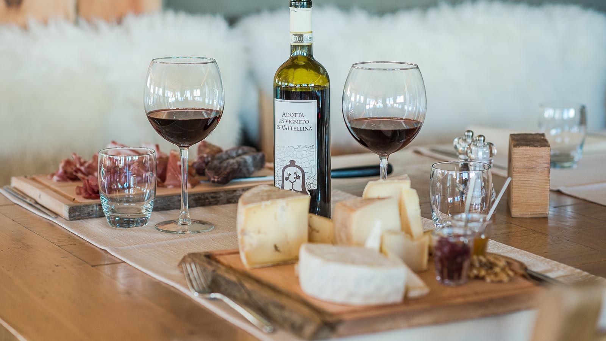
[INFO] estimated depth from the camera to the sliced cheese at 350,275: 0.855 meters
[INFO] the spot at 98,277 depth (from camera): 1.013 meters
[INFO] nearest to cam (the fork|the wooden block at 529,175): the fork
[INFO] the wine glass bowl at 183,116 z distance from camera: 1.135 meters
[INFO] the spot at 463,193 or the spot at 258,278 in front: the spot at 258,278
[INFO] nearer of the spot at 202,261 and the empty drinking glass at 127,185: the spot at 202,261
